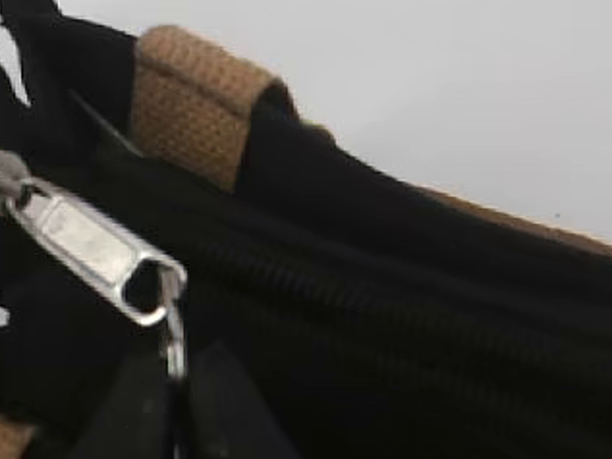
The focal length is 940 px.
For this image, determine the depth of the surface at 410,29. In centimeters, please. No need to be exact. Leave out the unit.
40
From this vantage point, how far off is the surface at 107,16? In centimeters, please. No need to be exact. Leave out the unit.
41
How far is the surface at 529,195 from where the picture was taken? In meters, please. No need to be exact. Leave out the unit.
0.36
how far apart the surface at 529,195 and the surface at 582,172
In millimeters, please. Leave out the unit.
21
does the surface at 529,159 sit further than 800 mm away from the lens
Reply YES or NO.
NO.
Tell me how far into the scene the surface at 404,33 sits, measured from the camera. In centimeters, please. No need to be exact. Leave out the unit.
40
